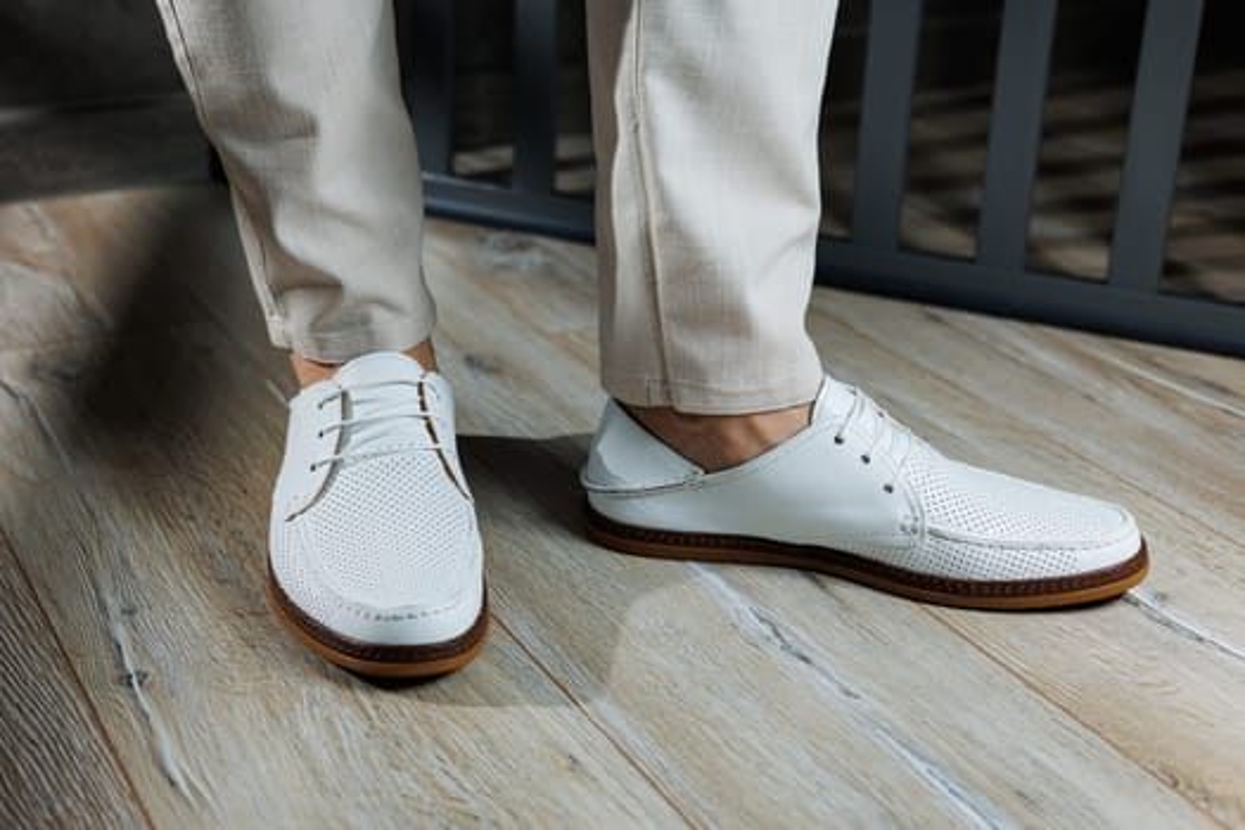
| the trouser hem near (714, 394) camera distance | 1.25 m |
| the brown rubber sole near (873, 570) depth estimate | 1.29 m |
| range to the spot at (392, 328) | 1.31 m |
| the white leather shoe near (862, 515) distance from lens | 1.27 m |
| camera range to the spot at (672, 700) | 1.20 m |
| camera depth of the spot at (74, 629) | 1.25 m |
